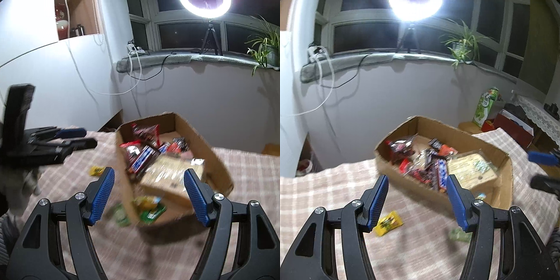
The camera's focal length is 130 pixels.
**Distance to the spot at (90,96) exceeds distance to the spot at (91,135) by how much?**
About 0.18 metres.

**Distance to the spot at (119,96) exceeds distance to the spot at (101,92) by how much?**
About 0.14 metres.

**Distance to the spot at (135,189) exceeds distance to the spot at (130,212) by how much?**
About 0.09 metres.

**What is the distance between the camera and the spot at (244,79)?**
About 0.42 metres.

